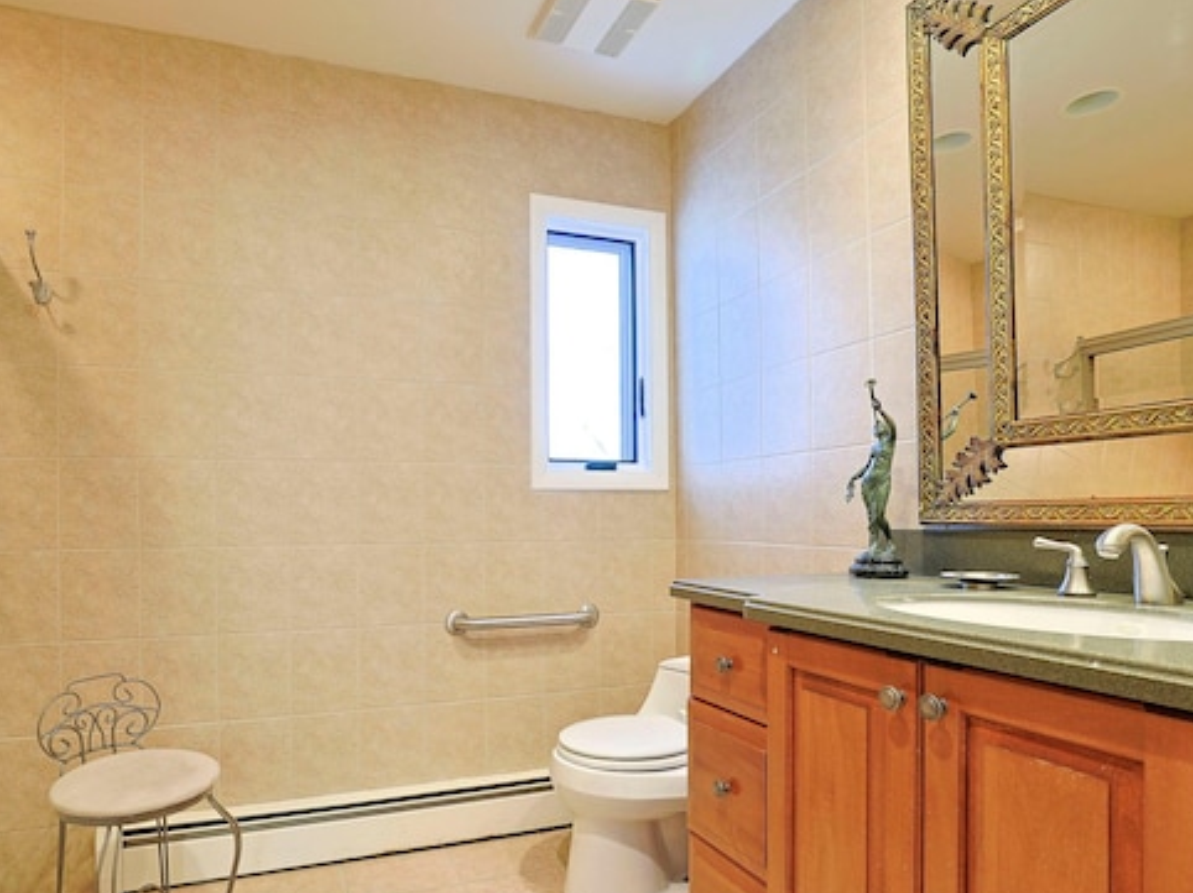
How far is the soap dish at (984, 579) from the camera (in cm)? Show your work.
Opposite edges: (941, 578), (1019, 578)
True span ≈ 14.8 cm
Span in pixels = 1019 − 941 = 78 px
Focal length ≈ 700 px
Depth = focal length × true span ÷ span in pixels = 700 × 14.8 ÷ 78 = 132.8 cm
